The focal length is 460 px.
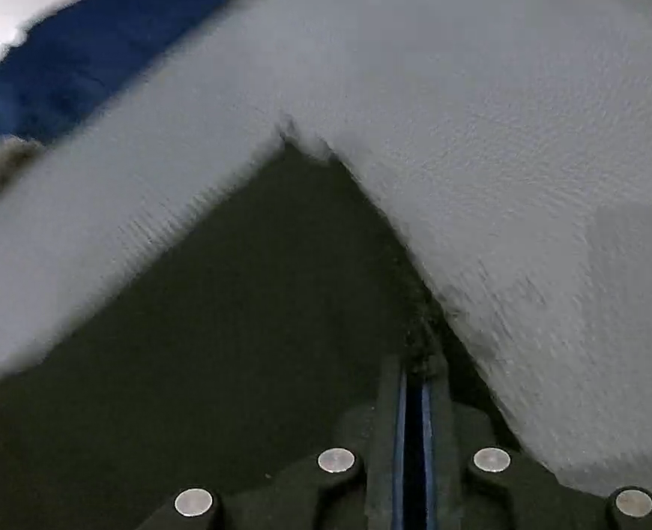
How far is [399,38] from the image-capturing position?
25.9 cm

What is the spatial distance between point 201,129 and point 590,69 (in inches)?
9.56

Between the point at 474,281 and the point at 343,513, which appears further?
the point at 474,281

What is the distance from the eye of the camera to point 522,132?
0.188 meters

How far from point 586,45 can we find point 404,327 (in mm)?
178

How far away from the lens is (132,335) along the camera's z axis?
0.750 ft

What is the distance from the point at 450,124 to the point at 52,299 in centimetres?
28.8

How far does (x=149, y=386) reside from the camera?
0.206 metres

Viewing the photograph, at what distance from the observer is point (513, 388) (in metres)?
0.141

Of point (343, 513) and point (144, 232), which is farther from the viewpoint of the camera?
point (144, 232)

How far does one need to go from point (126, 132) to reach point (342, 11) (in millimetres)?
201

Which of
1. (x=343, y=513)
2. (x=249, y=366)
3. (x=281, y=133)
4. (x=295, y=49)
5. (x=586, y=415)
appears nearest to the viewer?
(x=343, y=513)

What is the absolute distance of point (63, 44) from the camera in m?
0.377

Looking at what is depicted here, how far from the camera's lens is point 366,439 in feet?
0.291

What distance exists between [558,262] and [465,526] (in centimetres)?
11.8

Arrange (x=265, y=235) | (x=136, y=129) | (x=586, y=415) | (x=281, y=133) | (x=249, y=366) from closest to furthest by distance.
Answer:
(x=586, y=415), (x=249, y=366), (x=265, y=235), (x=281, y=133), (x=136, y=129)

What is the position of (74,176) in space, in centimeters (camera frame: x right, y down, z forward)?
(-22.9, -7.5, 36.6)

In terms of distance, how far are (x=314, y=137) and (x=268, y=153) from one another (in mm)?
28

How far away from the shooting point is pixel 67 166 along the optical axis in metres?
0.386

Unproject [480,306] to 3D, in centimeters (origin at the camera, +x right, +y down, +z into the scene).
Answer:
(5.5, 1.5, 16.0)

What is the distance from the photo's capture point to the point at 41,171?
420 mm

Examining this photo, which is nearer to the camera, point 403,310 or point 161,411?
point 403,310

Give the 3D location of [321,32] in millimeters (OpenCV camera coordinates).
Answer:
(-9, -163, 300)
